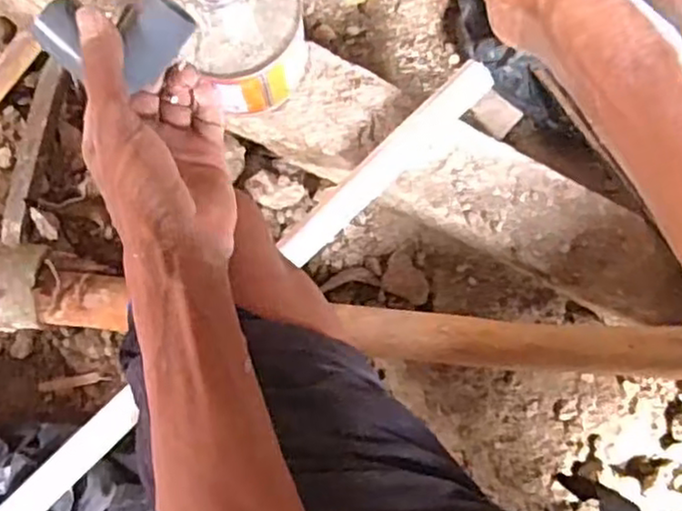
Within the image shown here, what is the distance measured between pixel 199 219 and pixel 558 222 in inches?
12.19

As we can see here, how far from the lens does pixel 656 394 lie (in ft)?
2.00

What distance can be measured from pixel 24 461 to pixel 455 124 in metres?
0.43

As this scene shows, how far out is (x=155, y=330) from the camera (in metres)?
0.36

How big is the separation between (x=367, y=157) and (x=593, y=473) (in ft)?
1.05

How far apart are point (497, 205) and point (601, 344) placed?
13.0cm

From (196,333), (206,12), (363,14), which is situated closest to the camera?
(196,333)

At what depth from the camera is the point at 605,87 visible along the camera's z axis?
1.082 feet

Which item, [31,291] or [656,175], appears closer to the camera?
[656,175]

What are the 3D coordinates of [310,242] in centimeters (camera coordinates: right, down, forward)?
(-2.5, -1.1, 57.5)

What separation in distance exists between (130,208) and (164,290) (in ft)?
0.15

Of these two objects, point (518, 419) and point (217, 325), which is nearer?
point (217, 325)

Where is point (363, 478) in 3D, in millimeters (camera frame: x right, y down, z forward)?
(11, 117, 377)

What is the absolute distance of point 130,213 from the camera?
0.36 m

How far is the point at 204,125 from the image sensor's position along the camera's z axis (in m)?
0.45

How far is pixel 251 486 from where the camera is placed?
13.23 inches

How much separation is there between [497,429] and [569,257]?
15.4 centimetres

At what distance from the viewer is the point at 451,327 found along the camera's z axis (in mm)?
555

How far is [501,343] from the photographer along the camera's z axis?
0.55 m

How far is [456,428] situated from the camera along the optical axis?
0.60 meters

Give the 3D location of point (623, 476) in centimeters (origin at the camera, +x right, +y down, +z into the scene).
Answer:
(23.2, 18.3, 60.3)

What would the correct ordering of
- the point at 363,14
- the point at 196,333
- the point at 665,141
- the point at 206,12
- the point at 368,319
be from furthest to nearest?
the point at 363,14 > the point at 368,319 > the point at 206,12 > the point at 196,333 > the point at 665,141
